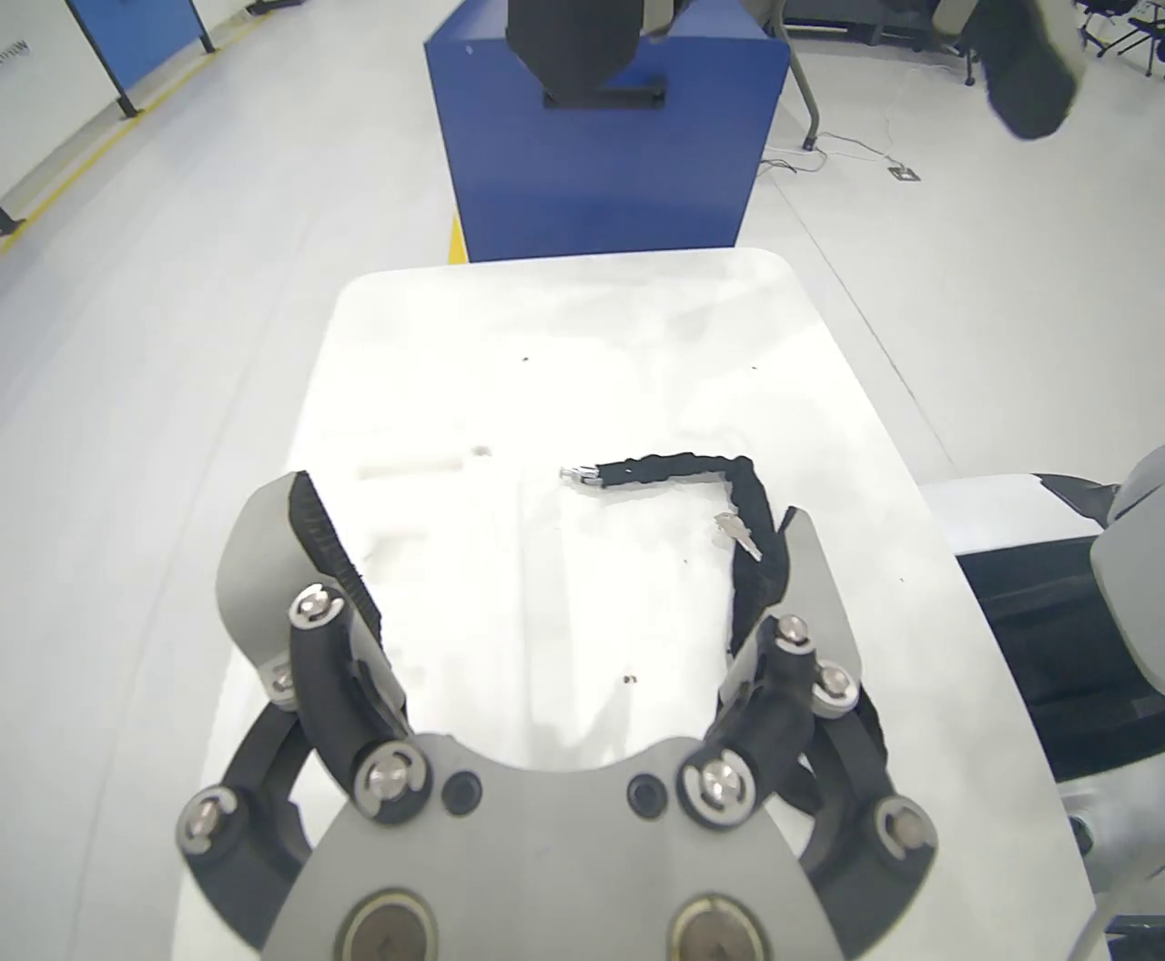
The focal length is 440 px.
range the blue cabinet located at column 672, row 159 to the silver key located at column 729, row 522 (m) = 0.481
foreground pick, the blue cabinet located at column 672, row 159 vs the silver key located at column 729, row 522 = silver key
